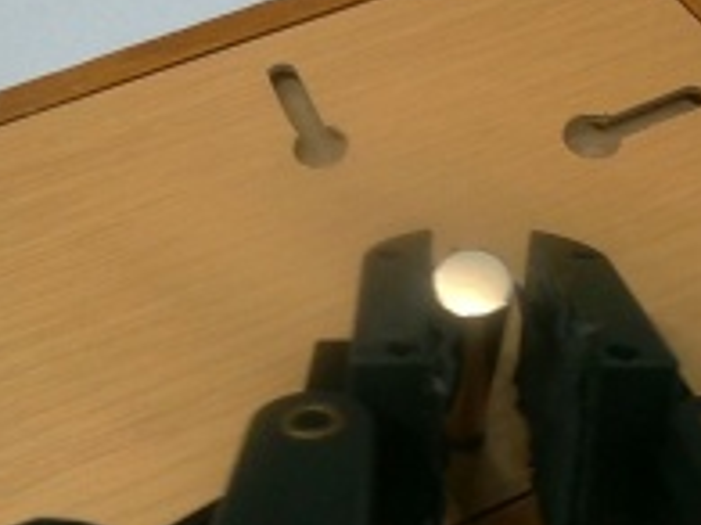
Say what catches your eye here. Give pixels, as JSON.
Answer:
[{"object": "wooden board", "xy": [354, 242]}, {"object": "short metal pin", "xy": [469, 282]}]

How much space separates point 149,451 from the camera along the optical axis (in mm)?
115

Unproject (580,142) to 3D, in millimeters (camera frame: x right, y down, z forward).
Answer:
(41, -22, 138)

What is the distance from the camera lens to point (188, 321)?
0.416ft

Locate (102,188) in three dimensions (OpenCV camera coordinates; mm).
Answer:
(-45, -13, 145)

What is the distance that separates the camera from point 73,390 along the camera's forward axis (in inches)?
4.82

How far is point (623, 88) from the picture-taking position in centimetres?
14.4

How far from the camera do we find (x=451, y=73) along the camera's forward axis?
0.494 ft

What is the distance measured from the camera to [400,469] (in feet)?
0.24

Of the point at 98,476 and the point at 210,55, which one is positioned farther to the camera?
the point at 210,55

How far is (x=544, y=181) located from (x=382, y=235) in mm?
30

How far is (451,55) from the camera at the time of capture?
15.4cm

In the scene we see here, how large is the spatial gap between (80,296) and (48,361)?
0.040ft

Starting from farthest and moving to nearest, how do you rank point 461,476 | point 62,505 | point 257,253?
point 257,253 → point 62,505 → point 461,476

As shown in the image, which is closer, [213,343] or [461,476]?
[461,476]

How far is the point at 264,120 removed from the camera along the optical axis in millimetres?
149

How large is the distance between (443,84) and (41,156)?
0.253 ft

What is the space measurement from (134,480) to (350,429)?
5.7 centimetres
